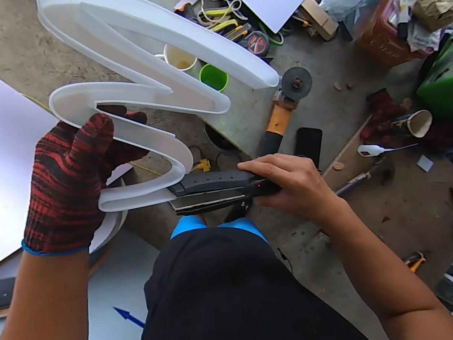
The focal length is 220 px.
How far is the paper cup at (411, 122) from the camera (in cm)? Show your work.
Edges: (391, 132), (432, 118)
True size ~ 13.5 cm
Size in pixels = sqrt((432 - 391)**2 + (132 - 118)**2) = 43 px
Distance from the camera = focal length * true size / size in pixels = 220 * 13.5 / 43 = 69.1 cm
